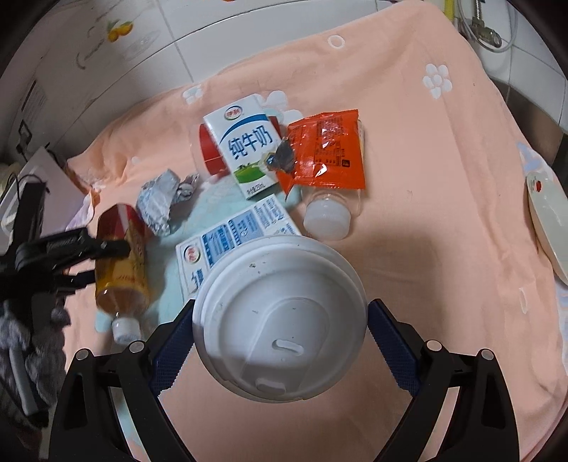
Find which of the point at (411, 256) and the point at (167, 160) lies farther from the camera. The point at (167, 160)
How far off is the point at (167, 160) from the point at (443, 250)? 45.6 centimetres
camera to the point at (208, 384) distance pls 15.1 centimetres
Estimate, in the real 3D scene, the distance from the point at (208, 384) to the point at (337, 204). 19.0 centimetres
